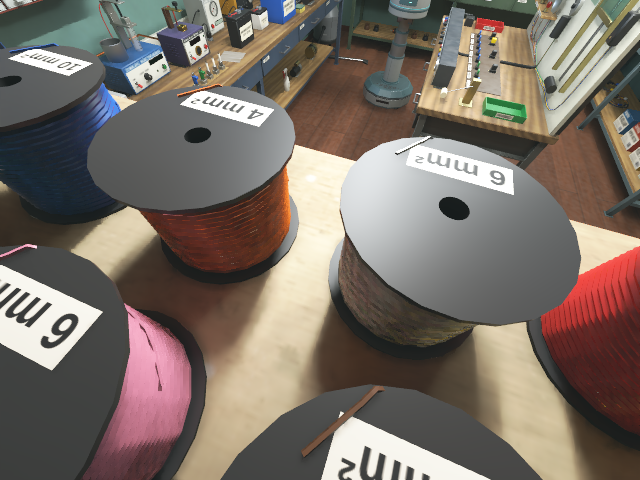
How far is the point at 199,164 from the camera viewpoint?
5.73 inches

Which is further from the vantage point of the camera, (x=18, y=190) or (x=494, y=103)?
(x=494, y=103)

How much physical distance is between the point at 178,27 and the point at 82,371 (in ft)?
6.34

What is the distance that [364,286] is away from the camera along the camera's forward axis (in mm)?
150

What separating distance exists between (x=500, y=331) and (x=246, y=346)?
0.18 meters

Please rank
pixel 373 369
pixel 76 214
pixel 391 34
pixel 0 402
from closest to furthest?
pixel 0 402
pixel 373 369
pixel 76 214
pixel 391 34

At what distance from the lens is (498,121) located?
1.33 m

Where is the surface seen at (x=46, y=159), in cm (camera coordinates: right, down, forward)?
(-19.6, -5.8, 18.5)

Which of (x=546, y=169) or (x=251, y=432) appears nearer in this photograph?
(x=251, y=432)

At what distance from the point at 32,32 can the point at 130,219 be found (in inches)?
64.32

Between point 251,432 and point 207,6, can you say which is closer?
point 251,432

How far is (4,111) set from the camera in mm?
164

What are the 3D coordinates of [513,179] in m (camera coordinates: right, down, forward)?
(0.112, -0.035, 0.150)

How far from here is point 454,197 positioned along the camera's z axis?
0.14 m

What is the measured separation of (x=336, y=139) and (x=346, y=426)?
264.4cm

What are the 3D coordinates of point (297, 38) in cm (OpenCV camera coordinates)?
(-18.1, -162.1, 208.6)

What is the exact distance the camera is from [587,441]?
0.16 m

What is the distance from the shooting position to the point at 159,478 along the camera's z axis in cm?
13.8

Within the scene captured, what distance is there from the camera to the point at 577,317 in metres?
0.16

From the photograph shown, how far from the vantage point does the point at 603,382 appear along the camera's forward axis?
15.1 cm

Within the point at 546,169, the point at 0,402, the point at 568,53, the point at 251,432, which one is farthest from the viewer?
the point at 546,169

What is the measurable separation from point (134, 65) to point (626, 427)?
182.0 centimetres

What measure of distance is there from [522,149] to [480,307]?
1.74 metres
